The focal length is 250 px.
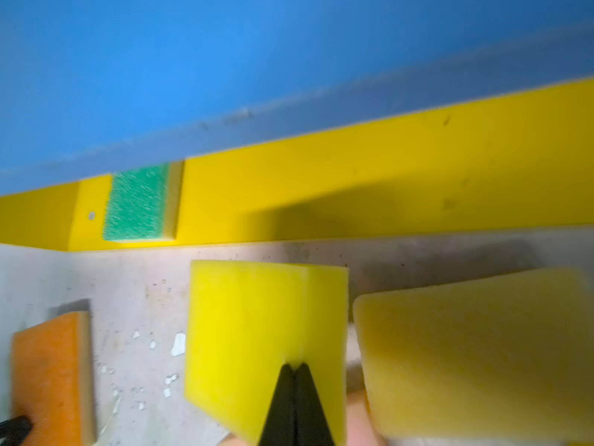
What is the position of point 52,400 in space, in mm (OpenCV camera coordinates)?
(-221, 149, 215)

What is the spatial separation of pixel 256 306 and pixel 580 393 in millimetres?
148

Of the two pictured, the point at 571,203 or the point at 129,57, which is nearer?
the point at 129,57

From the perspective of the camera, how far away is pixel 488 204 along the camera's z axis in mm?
153

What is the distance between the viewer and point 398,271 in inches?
6.75

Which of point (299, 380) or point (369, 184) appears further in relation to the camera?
point (369, 184)

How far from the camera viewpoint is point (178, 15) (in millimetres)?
68

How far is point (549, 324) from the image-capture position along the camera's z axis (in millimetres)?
120

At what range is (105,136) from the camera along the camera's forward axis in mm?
71

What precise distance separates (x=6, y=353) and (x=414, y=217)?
472 mm

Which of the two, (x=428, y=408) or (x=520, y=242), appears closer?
(x=428, y=408)

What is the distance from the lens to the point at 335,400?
9.4 centimetres

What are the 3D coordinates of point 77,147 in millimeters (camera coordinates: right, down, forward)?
(-66, -21, 75)

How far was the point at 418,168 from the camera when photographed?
170mm

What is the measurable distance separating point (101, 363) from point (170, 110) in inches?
11.24

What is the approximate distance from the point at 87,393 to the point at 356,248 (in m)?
0.28

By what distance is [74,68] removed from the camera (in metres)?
0.08
